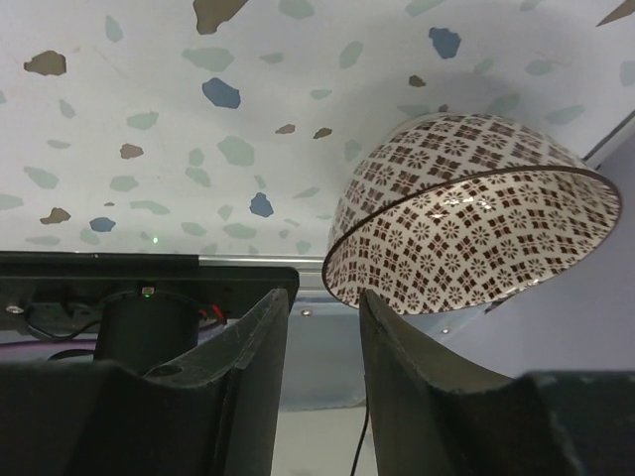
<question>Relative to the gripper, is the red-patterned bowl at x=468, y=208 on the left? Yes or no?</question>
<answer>no</answer>
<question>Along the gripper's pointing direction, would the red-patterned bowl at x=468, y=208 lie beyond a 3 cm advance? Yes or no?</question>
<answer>yes</answer>
